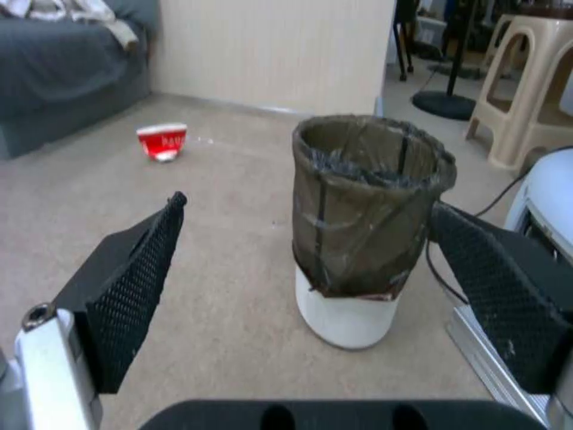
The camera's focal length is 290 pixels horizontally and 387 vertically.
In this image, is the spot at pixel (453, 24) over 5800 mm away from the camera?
no
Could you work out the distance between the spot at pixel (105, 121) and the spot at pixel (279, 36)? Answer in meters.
~0.810 m
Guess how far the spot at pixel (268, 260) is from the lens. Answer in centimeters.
It's about 66.7 cm away.
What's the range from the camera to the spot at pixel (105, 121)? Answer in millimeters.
It's about 1207 mm away.
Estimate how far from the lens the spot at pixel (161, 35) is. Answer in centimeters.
It's about 144.8 cm away.
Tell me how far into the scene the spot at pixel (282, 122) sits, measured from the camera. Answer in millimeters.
1371 mm or so.
